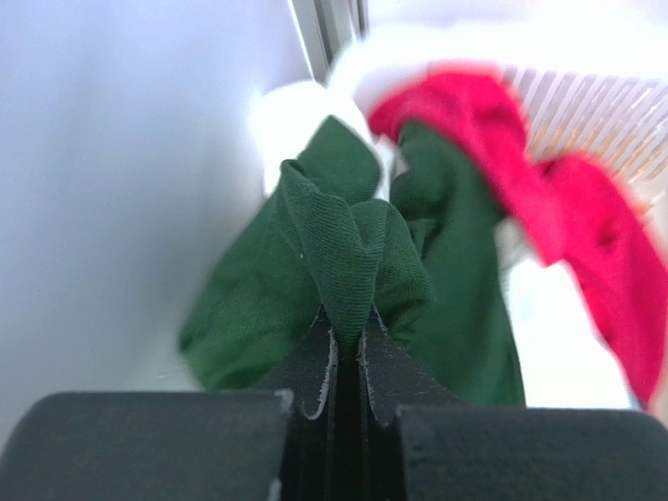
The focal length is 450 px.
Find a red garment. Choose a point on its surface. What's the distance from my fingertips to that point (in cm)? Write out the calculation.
Where the fingertips would meet: pixel (350, 312), depth ≈ 14.9 cm
Red garment: pixel (607, 268), depth ≈ 23.8 cm
Forward = object depth - fingertip depth = 23.8 - 14.9 = 8.9 cm
Right of the fingertips ≈ 13.6 cm
Down from the fingertips ≈ -1.2 cm
Distance = √(forward² + right² + down²) = √(8.9² + 13.6² + (-1.2)²) = 16.3 cm
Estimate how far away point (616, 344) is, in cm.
23.4
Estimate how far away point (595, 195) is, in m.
0.266
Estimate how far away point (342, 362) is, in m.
0.097
